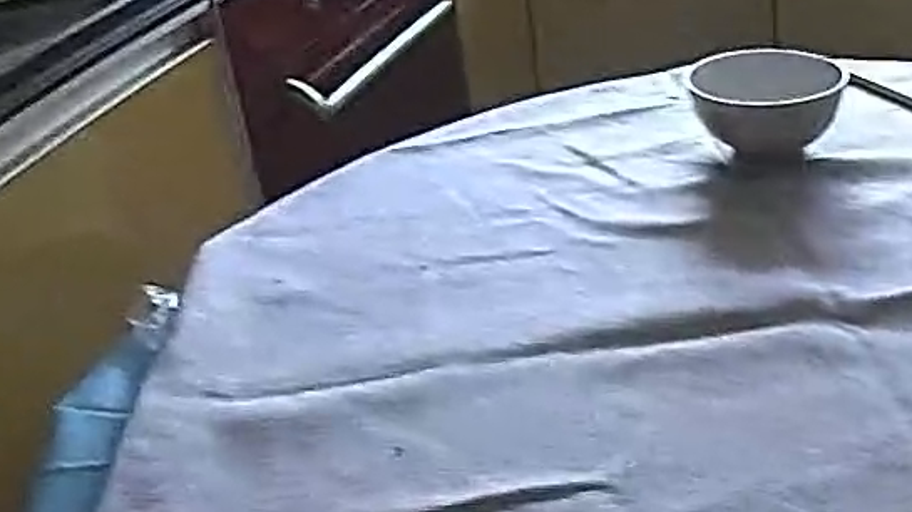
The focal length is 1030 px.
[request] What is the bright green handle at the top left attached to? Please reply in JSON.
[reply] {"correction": "the handle is whitish, not bright green", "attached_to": "a dark red panel"}
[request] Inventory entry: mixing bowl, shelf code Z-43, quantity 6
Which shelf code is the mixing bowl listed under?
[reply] The mixing bowl is listed under shelf code Z-43.
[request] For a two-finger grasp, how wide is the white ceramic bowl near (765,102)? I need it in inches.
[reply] About 4.1 in
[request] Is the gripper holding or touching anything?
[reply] Nothing that can be seen.
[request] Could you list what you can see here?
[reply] There is a cloth-covered table, a bowl, part of a dark stick-like object, a light blue object beside the table, a dark red panel with a handle, and yellowish-brown panels.
